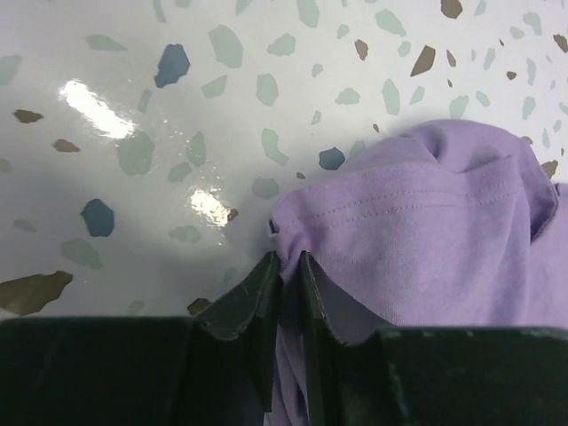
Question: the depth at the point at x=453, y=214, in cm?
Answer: Roughly 15.9 cm from the viewpoint.

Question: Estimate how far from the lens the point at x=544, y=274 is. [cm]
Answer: The depth is 22.5 cm.

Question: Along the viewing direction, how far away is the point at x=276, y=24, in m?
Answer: Looks like 0.173 m.

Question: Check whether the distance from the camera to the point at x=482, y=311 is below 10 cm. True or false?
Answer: false

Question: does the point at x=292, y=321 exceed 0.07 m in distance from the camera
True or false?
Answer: true

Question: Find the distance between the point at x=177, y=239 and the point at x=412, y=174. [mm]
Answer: Roughly 106 mm.

